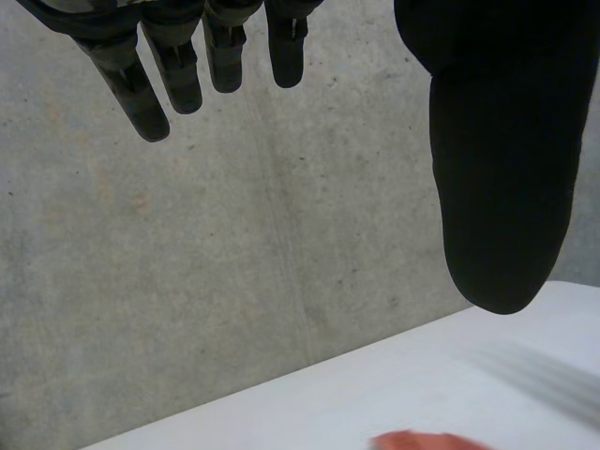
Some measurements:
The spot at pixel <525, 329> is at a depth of 71.3 centimetres.
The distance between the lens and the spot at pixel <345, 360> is 75.6 centimetres.
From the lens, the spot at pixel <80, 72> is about 64.2 centimetres away.
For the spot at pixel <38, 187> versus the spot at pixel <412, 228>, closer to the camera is the spot at pixel <38, 187>.
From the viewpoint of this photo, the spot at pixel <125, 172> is 66.8 centimetres away.
